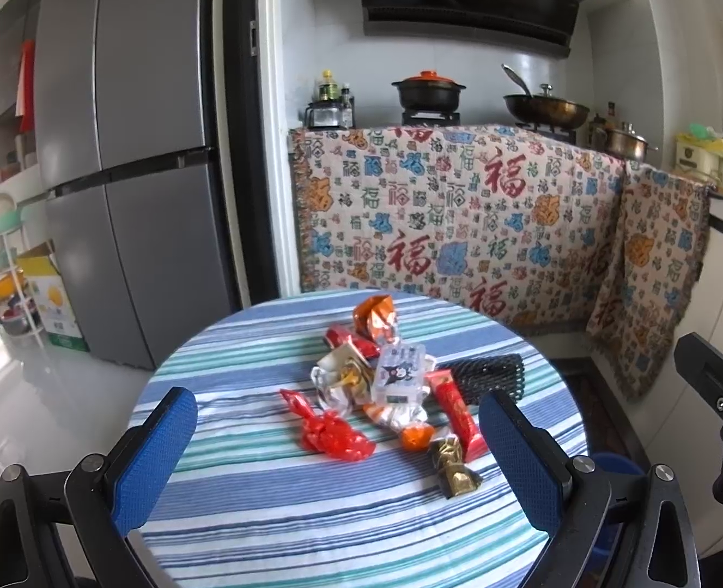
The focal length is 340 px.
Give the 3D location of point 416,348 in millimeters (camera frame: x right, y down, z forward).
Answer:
(67, 65, 397)

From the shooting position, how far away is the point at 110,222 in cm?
75.7

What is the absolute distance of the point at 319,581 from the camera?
203 mm

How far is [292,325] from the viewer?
0.568 meters

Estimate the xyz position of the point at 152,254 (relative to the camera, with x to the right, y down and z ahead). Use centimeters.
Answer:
(-57.6, -11.2, 79.6)

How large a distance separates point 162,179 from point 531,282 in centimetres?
100.5

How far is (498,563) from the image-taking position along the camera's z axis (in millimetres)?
210

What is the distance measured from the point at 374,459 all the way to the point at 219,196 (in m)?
0.686

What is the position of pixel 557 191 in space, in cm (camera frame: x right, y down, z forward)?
(49.8, -25.6, 71.5)

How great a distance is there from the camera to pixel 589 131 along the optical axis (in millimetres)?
969

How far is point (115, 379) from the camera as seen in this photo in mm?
1001

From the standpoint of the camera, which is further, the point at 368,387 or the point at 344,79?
the point at 344,79

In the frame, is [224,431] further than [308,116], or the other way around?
[308,116]

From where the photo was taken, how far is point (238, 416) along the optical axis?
37.6cm

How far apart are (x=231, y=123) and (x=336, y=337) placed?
54.9 cm

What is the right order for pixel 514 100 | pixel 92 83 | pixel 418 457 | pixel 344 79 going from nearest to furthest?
pixel 418 457 < pixel 92 83 < pixel 514 100 < pixel 344 79

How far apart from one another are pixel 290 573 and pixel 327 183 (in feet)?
2.423

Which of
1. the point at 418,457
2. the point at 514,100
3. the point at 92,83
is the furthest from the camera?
the point at 514,100

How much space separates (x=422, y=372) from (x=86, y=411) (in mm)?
1197

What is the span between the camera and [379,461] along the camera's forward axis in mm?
328

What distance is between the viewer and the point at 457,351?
1.674ft

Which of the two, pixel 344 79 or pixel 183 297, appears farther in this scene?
pixel 344 79

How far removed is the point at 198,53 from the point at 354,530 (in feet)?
2.956
